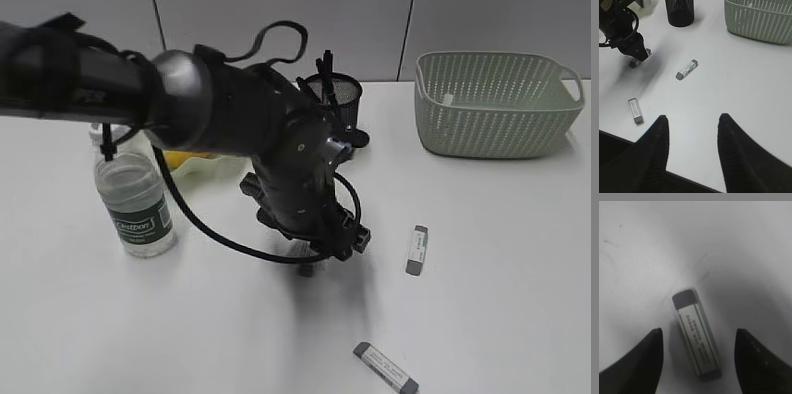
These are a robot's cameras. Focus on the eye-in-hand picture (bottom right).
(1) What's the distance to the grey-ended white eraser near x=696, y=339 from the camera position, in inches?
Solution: 5.2 inches.
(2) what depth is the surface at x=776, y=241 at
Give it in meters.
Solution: Roughly 0.136 meters.
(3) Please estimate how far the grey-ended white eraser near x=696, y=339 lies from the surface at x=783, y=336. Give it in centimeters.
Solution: About 6.0 centimeters apart.
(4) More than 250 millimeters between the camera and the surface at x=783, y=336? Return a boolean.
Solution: False
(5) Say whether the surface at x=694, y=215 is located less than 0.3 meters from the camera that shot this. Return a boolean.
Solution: True
